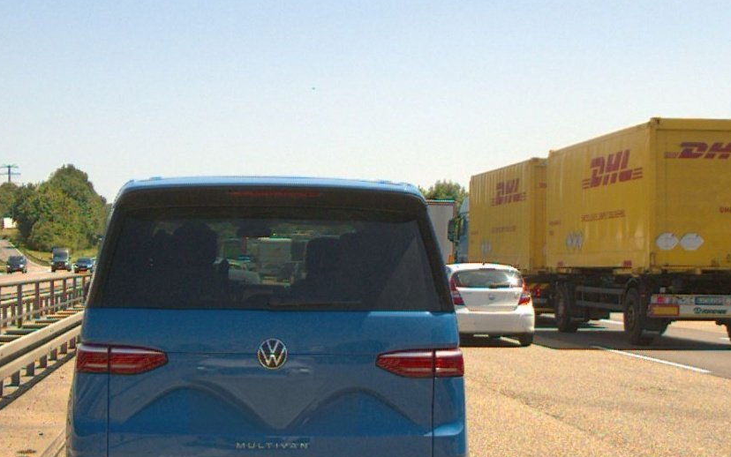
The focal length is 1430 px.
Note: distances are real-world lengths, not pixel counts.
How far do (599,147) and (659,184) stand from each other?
3.33 metres

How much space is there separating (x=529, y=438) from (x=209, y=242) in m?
6.56

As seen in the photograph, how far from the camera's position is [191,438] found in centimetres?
614

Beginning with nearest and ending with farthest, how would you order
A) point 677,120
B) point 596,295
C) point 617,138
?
point 677,120 → point 617,138 → point 596,295

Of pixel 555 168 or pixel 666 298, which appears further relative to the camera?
pixel 555 168

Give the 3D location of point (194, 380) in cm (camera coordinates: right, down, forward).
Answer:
(-74, 63, 615)

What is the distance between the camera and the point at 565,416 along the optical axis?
14361mm

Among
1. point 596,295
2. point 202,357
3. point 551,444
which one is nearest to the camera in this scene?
point 202,357

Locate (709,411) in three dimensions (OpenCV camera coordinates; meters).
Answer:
(3.56, 1.82, 15.14)

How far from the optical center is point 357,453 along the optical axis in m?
6.21

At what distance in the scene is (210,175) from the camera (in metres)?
6.62

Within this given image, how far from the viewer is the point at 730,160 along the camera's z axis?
26979 mm

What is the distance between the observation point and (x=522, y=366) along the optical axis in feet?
69.5

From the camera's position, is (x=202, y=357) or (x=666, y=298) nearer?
(x=202, y=357)

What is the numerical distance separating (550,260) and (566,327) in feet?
5.66

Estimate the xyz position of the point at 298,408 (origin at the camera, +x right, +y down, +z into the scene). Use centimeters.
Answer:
(-29, 76, 628)

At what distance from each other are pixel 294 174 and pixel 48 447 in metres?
4.73

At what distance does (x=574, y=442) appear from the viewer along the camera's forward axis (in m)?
12.3

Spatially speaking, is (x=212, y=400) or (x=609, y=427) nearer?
(x=212, y=400)

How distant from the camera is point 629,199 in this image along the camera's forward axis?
28011 millimetres

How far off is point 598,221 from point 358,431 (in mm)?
24394

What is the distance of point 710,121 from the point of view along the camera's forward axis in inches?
1060

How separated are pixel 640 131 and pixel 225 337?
2222 centimetres
